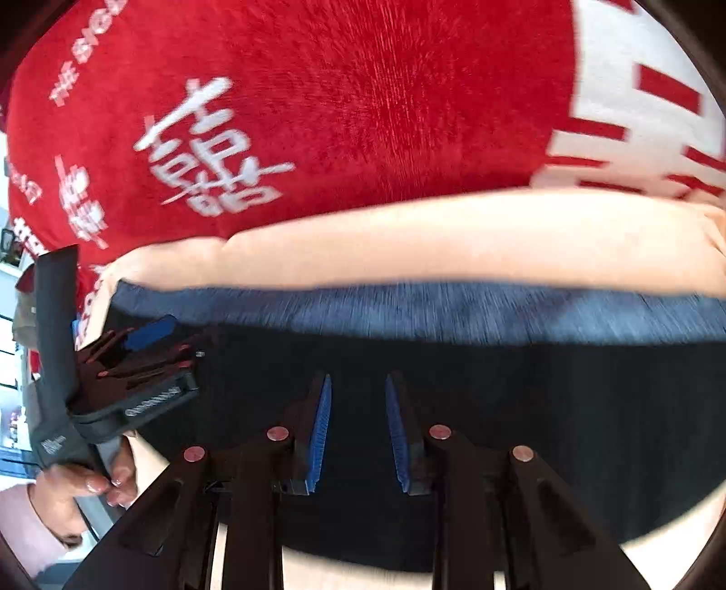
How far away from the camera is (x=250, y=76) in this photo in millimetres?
113

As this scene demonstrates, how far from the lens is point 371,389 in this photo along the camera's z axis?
0.165 metres

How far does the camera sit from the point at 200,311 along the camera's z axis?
0.791ft

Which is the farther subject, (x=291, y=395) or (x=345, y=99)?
(x=291, y=395)

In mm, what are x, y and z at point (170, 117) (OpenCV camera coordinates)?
(-145, -147, 142)

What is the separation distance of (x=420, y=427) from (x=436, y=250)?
122mm

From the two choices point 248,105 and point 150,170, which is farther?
point 150,170

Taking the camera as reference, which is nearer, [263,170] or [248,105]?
[248,105]

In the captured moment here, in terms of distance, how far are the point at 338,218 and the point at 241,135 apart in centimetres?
9.9

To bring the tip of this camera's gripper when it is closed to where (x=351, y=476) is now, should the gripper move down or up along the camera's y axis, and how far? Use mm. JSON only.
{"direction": "down", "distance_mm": 63}

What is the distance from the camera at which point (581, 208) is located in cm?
13.6

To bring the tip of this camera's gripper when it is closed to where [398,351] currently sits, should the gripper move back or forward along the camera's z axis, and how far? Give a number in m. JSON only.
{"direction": "forward", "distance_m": 0.041}

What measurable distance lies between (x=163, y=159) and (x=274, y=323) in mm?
188

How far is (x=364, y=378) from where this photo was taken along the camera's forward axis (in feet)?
0.555

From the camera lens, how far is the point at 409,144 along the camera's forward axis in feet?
0.469

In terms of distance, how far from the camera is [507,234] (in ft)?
0.509

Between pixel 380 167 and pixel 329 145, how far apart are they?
3.5cm

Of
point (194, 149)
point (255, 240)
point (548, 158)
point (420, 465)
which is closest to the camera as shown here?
point (420, 465)

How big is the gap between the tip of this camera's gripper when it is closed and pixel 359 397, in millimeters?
40

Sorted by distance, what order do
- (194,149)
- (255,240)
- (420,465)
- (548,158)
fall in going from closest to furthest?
(420,465) → (548,158) → (194,149) → (255,240)

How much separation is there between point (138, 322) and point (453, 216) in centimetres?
36.1

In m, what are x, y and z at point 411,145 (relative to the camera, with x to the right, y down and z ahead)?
(0.032, -0.095, 0.144)

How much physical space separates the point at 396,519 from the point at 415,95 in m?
0.229

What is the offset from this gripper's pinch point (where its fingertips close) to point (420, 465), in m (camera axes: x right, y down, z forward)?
(0.017, 0.009, -0.060)

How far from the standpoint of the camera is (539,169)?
0.133 m

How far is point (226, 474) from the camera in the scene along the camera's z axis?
0.216 ft

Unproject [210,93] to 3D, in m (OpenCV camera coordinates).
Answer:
(-0.097, -0.141, 0.125)
